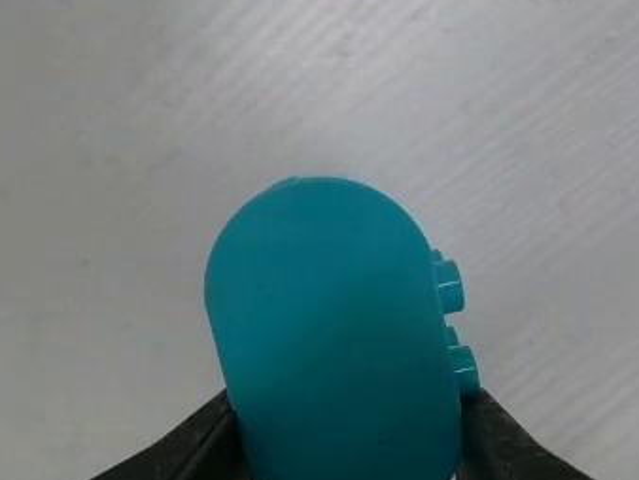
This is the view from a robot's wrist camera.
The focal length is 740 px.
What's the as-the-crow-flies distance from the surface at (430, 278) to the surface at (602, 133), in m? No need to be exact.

About 0.07 m.

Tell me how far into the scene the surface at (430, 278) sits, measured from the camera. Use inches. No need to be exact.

Maybe 5 in.

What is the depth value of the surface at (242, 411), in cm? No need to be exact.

Somewhere near 12 cm.

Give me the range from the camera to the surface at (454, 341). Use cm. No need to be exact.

Its depth is about 13 cm.

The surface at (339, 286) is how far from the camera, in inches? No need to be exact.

Estimated at 5 in.

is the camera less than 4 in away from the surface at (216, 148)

Nope.

